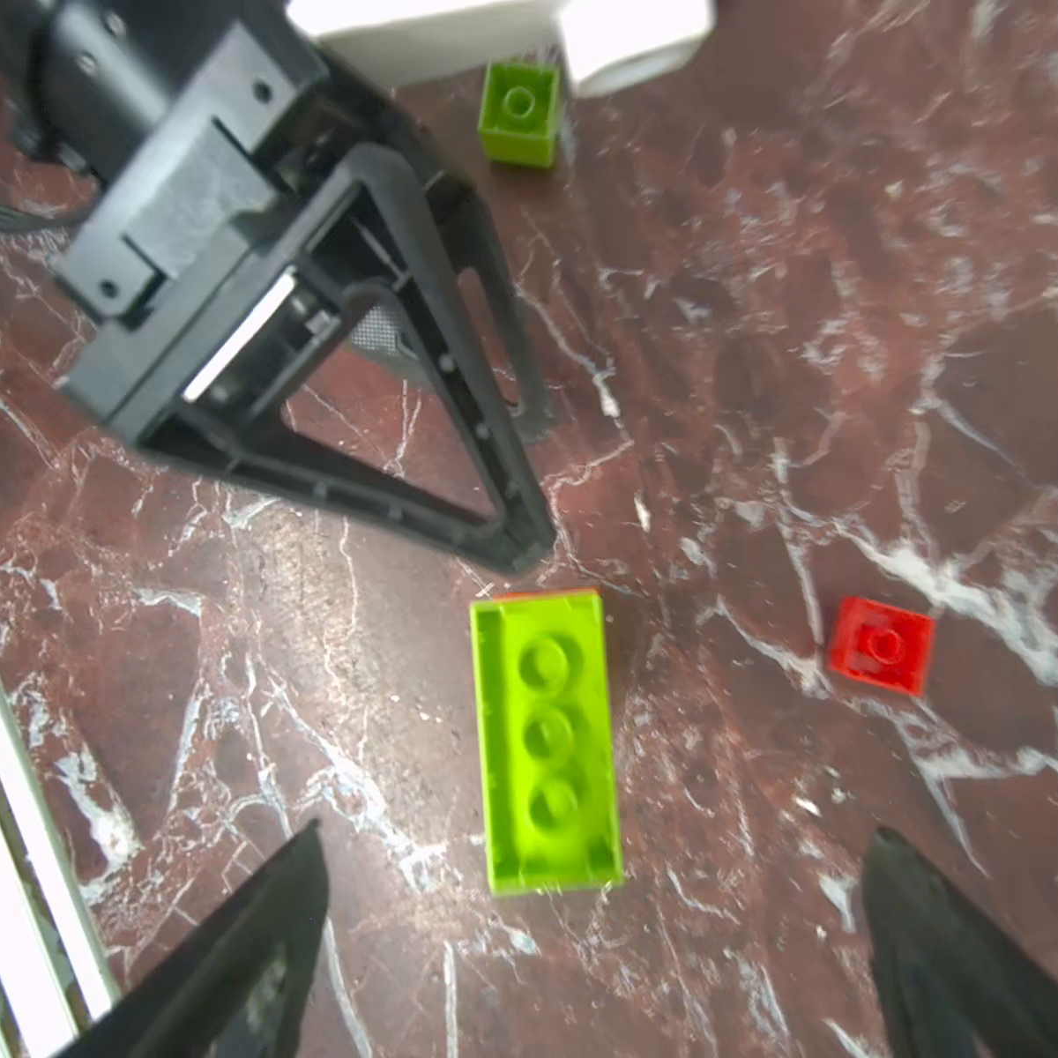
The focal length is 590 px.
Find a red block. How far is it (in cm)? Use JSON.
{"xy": [884, 637], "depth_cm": 25.4}
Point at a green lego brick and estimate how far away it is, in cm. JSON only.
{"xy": [538, 637], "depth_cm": 14.6}
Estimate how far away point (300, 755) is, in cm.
27.0
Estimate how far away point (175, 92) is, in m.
0.117
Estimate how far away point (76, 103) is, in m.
0.120
